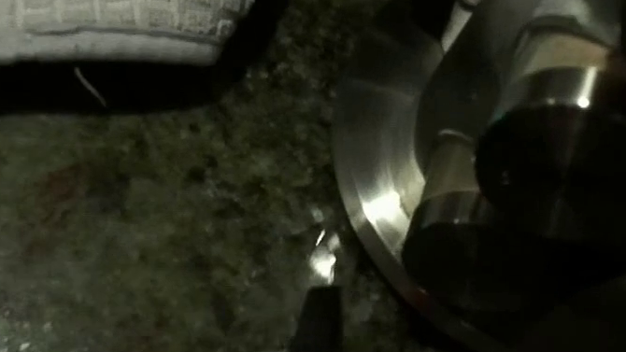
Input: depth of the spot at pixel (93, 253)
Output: Maybe 9.9 inches.
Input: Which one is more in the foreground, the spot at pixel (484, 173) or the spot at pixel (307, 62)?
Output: The spot at pixel (484, 173) is nearer the lens.
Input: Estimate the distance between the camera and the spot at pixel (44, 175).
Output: 10.2 inches or so.
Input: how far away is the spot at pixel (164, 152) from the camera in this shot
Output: Maybe 10.8 inches.
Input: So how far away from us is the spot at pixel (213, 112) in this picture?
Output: Maybe 11.3 inches.
